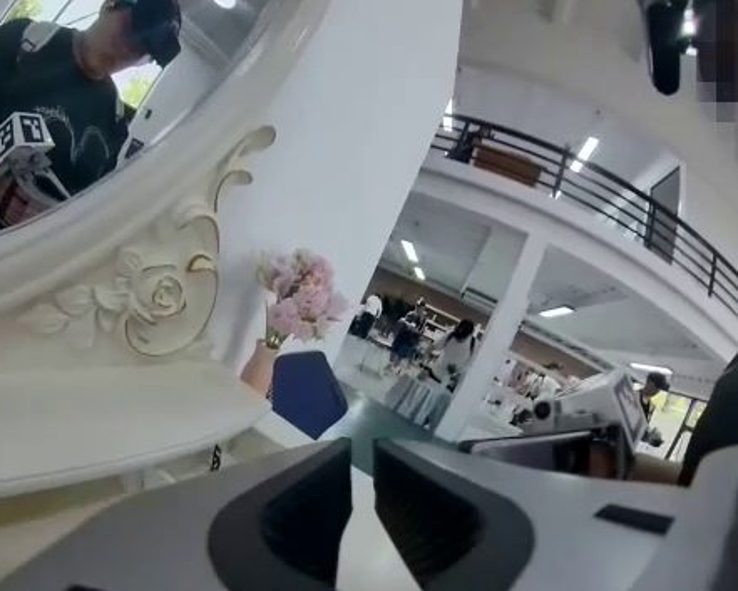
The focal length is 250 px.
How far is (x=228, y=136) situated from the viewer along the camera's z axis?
0.221 metres

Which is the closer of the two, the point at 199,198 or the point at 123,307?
the point at 123,307

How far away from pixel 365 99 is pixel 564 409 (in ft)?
1.948

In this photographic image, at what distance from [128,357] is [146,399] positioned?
2.20 inches

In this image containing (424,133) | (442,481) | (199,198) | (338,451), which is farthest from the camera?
(424,133)

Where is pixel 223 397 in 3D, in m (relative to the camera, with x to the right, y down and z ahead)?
(-0.180, 0.124, 0.269)

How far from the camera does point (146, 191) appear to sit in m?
0.171

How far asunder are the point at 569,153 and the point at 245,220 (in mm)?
3926

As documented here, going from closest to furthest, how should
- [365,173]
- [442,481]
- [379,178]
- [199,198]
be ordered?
[442,481] → [199,198] → [365,173] → [379,178]

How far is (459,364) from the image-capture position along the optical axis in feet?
9.165

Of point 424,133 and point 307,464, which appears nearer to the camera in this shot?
point 307,464

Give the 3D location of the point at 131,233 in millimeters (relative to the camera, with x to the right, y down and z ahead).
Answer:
(-213, -61, 175)

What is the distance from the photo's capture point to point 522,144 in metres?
2.828

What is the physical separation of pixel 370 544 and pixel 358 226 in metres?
0.694

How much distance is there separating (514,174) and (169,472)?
12.029 ft

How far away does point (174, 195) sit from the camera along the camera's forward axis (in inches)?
7.87

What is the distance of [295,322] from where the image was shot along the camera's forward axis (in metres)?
0.291

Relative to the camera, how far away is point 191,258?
0.253 metres

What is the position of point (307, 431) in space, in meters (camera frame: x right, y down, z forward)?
(-0.183, 0.403, 0.674)

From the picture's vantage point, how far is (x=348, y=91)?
394 millimetres

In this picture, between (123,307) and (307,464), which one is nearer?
(307,464)

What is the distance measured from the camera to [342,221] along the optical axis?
60.1cm

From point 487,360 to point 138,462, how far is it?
2726 mm
